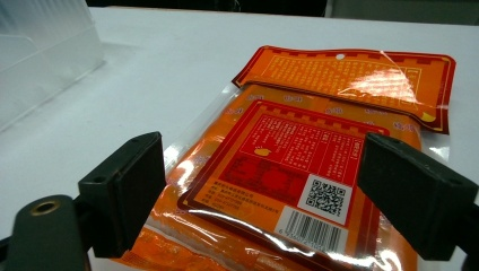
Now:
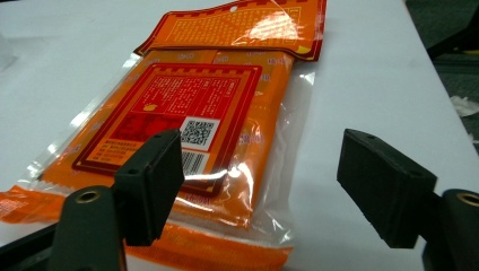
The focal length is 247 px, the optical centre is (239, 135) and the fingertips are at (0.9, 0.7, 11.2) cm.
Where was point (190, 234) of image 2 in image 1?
out of view
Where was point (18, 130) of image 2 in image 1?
[106, 140]
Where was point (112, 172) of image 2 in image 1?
[227, 224]
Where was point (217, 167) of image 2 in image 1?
[361, 251]
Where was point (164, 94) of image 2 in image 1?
[276, 139]
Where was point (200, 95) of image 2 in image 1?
[321, 150]
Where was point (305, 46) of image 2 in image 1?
[429, 114]
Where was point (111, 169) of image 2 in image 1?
[225, 220]
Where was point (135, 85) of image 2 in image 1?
[240, 120]
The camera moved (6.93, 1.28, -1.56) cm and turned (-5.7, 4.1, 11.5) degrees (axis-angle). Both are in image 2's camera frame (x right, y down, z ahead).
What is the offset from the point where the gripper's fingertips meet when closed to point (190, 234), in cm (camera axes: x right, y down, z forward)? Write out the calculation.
In image 1: out of view, so can't triangulate
Depth by eye ≈ 12.5 cm
Right of the camera = (x - centre x) · depth / focal length = (190 - 239) · 12.5 / 247 = -2.5 cm
Down from the camera = (y - centre y) · depth / focal length = (234 - 135) · 12.5 / 247 = 5.0 cm
Offset = (right, down, depth) - fingertips = (-2.5, 5.0, 12.5) - (0.9, 0.7, 11.2) = (-3.4, 4.3, 1.3) cm
Would the fingertips close on that exact spot? no
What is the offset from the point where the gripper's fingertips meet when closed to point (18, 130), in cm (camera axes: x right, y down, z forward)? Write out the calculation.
In image 1: (106, 140)
Lens distortion: small
Without the rotation = (106, 140) rotated by (5.7, -4.1, -11.5) degrees = (84, 145)
Shift in x = 84 - 18 = 66 px
Pixels from centre = 84 - 239 = -155 px
Depth = (focal length · move right - pixels from centre · move ahead) / shift = (247 · 6.93 - (-155) · (-1.56)) / 66 = (1711.71 - 241.8) / 66 = 1469.91 / 66 = 22.3 cm
Right of the camera ≈ -20.2 cm
Down from the camera ≈ -0.5 cm
Offset = (right, down, depth) - fingertips = (-20.2, -0.5, 22.3) - (0.9, 0.7, 11.2) = (-21.1, -1.2, 11.1) cm
Would the fingertips close on that exact spot? no
